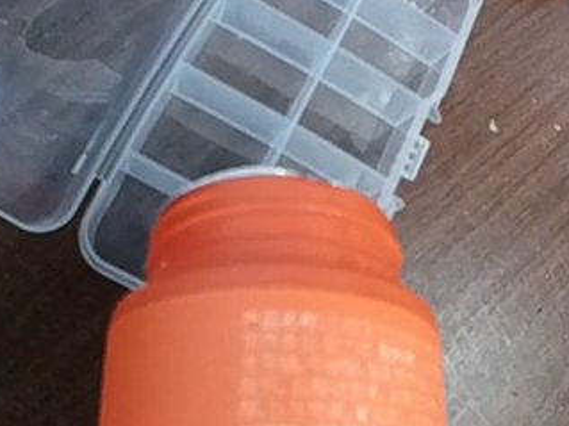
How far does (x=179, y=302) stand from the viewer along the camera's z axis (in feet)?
0.238

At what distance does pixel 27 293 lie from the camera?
0.453 ft

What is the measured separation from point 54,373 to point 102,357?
1.3 cm

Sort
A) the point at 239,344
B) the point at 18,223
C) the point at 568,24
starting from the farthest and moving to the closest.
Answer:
the point at 568,24
the point at 18,223
the point at 239,344

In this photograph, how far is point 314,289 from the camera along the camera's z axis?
0.071 metres

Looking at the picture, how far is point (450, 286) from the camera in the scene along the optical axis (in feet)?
0.555

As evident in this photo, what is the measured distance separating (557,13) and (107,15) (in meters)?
0.157

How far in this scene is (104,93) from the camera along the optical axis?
0.151 meters

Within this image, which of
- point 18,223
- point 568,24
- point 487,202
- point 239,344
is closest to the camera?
point 239,344

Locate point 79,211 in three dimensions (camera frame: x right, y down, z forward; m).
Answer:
(-0.051, -0.001, 0.144)

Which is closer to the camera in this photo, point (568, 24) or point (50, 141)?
point (50, 141)

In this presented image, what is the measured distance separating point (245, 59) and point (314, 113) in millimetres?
22

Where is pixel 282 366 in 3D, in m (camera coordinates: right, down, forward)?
(0.000, 0.017, 0.066)

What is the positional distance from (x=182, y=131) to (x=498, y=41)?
0.114 meters

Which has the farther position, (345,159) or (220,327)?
(345,159)

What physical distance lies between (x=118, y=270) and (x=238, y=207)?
6.0cm

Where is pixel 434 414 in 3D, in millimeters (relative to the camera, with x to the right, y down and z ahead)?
(20, 26, 74)

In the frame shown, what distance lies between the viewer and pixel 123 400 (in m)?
0.071

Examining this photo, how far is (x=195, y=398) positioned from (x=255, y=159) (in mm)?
90

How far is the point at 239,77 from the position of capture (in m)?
0.150

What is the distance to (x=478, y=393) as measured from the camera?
0.167m

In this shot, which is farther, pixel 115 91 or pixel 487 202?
pixel 487 202

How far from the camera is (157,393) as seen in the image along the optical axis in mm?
68
